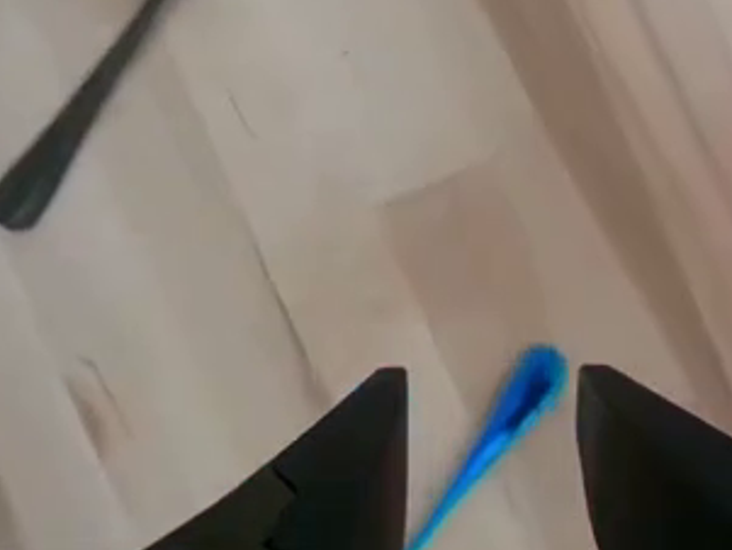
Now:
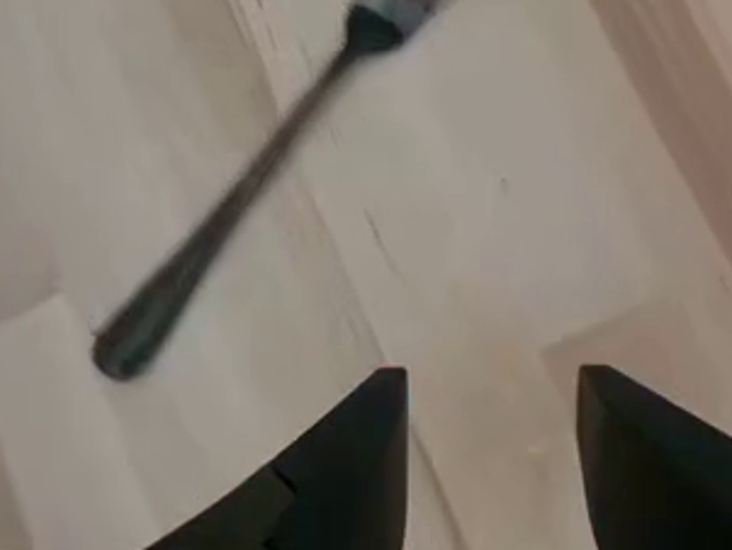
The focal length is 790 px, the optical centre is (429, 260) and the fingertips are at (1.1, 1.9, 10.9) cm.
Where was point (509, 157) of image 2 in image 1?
[351, 32]
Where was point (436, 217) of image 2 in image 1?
[287, 87]
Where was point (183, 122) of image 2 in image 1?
out of view
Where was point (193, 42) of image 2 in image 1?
out of view
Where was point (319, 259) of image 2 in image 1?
[185, 122]
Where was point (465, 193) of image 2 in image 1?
[313, 65]
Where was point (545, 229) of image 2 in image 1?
[382, 99]
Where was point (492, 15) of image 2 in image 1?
out of view
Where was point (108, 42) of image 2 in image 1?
out of view
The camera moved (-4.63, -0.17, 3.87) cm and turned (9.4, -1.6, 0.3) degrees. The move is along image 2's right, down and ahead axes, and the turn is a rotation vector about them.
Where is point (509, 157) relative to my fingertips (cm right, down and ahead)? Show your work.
Same point in image 1: (351, 32)
Lens distortion: small
Corrected for the turn = (351, 32) rotated by (-9.4, 1.6, -0.3) degrees = (375, 168)
Disparity in x = 375 − 509 = -134 px
Pixels from centre = 375 − 429 = -54 px
Depth = (focal length × move right − pixels from centre × move ahead) / disparity = (790 × (-4.63) − (-54) × 3.87) / (-134) = (-3657.7 − (-208.98)) / (-134) = -3448.72 / (-134) = 25.7 cm
Right of the camera = (x − centre x) × depth / focal length = (509 − 429) × 25.7 / 790 = 2.6 cm
Down from the camera = (y − centre y) × depth / focal length = (157 − 260) × 25.7 / 790 = -3.4 cm
From the fingertips = (right, down, depth) − fingertips = (2.6, -3.4, 25.7) − (1.1, 1.9, 10.9) = (1.5, -5.3, 14.8) cm
Would closing now pinch that exact spot? no
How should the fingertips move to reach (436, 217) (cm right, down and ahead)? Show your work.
Same point in image 1: (287, 87)
Lens distortion: small
Corrected for the turn = (287, 87) rotated by (-9.4, 1.6, -0.3) degrees = (312, 220)
Disparity in x = 312 − 436 = -124 px
Pixels from centre = 312 − 429 = -117 px
Depth = (focal length × move right − pixels from centre × move ahead) / disparity = (790 × (-4.63) − (-117) × 3.87) / (-124) = (-3657.7 − (-452.79)) / (-124) = -3204.91 / (-124) = 25.8 cm
Right of the camera = (x − centre x) × depth / focal length = (436 − 429) × 25.8 / 790 = 0.2 cm
Down from the camera = (y − centre y) × depth / focal length = (217 − 260) × 25.8 / 790 = -1.4 cm
From the fingertips = (right, down, depth) − fingertips = (0.2, -1.4, 25.8) − (1.1, 1.9, 10.9) = (-0.9, -3.3, 14.9) cm
Would closing now pinch that exact spot? no
